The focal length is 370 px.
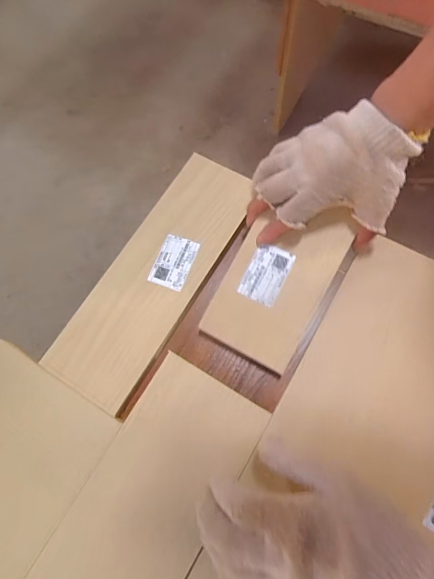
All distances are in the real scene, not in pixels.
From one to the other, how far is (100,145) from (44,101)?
0.891 ft

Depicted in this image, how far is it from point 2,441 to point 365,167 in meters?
0.44

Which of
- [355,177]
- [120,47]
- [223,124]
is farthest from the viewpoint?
[120,47]

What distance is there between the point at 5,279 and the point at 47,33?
34.76 inches

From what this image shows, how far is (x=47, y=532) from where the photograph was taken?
331mm

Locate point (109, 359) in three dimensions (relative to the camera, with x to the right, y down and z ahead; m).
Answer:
(-0.111, 0.072, 0.377)

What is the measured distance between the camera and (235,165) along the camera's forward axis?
1.17 metres

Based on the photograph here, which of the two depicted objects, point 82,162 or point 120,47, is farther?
point 120,47

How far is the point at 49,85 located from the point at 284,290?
4.171ft

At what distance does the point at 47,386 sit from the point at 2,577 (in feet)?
0.54

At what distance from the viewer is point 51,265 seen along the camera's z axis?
45.01 inches

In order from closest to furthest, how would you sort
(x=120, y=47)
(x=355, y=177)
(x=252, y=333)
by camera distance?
(x=355, y=177) < (x=252, y=333) < (x=120, y=47)

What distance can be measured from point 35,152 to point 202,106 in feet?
1.83

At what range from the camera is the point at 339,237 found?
1.221ft

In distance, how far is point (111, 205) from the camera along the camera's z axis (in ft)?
3.71

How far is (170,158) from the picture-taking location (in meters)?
1.14

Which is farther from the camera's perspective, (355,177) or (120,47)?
(120,47)

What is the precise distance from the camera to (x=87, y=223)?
1150 millimetres

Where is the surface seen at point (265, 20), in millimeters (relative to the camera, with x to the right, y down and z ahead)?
(172, -949, 1291)

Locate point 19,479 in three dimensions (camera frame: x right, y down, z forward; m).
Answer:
(-0.192, 0.185, 0.355)

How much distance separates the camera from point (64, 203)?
1170 millimetres

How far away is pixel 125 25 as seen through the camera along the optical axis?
4.217 feet

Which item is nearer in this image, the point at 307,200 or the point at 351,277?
the point at 307,200
